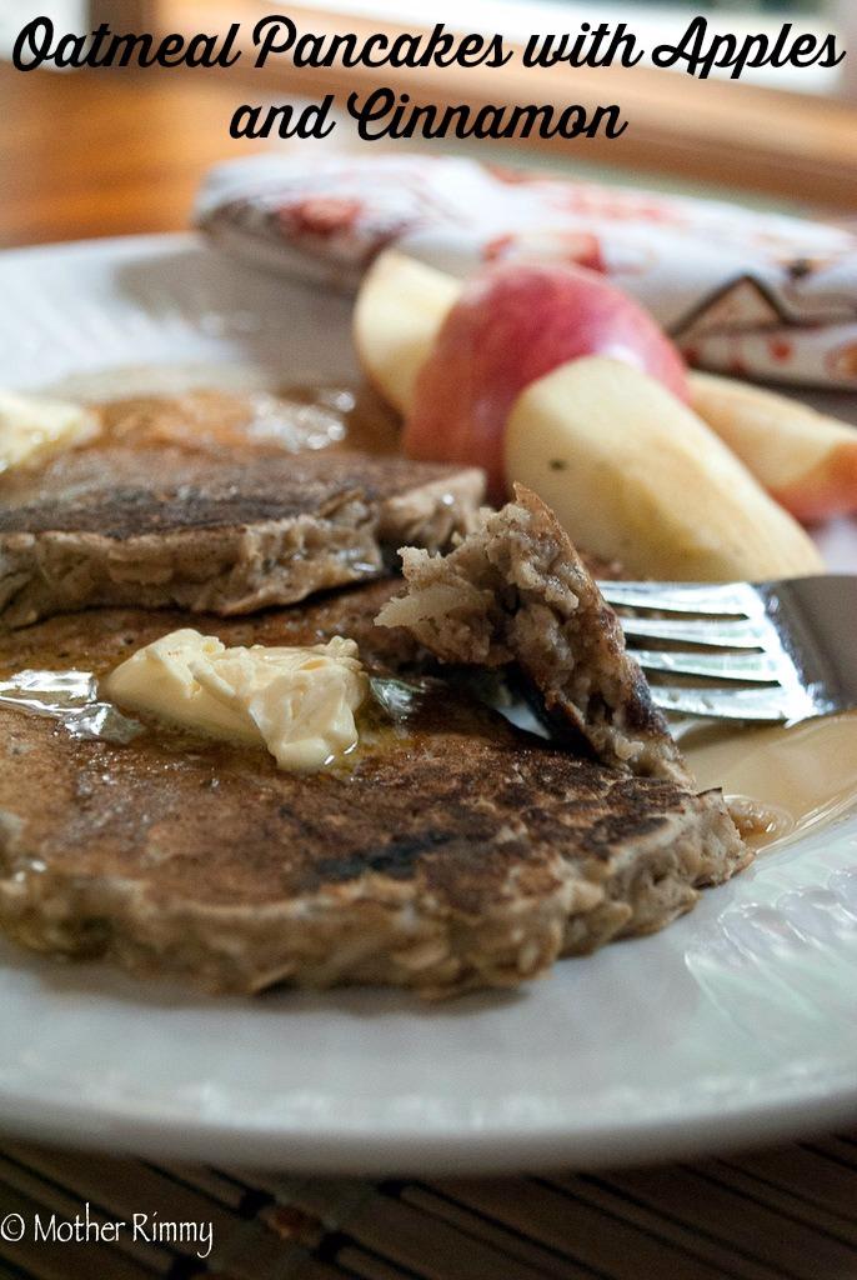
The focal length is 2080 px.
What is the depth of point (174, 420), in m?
0.422
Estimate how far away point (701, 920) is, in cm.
27.7
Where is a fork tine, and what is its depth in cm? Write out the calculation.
Position in the image: (681, 596)
Edges: (601, 593), (753, 599)
Span in the image = √((753 − 601)² + (599 − 593)²) = 152 px
True span ≈ 2.5 cm
Distance = focal length × true span ÷ span in the image = 2080 × 2.5 ÷ 152 = 34.2 cm
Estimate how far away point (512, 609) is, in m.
0.298
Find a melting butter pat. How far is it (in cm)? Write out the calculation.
Position in the image: (251, 694)
Edges: (108, 676), (356, 709)
Span in the image = √((356 − 108)² + (709 − 676)²) = 250 px
True span ≈ 3.5 cm
Distance = focal length × true span ÷ span in the image = 2080 × 3.5 ÷ 250 = 29.1 cm
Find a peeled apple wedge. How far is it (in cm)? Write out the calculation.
Position in the image: (646, 479)
Edges: (519, 396), (822, 571)
Span in the image = √((822 − 519)² + (571 − 396)²) = 350 px
True span ≈ 6.5 cm
Distance = focal length × true span ÷ span in the image = 2080 × 6.5 ÷ 350 = 38.6 cm
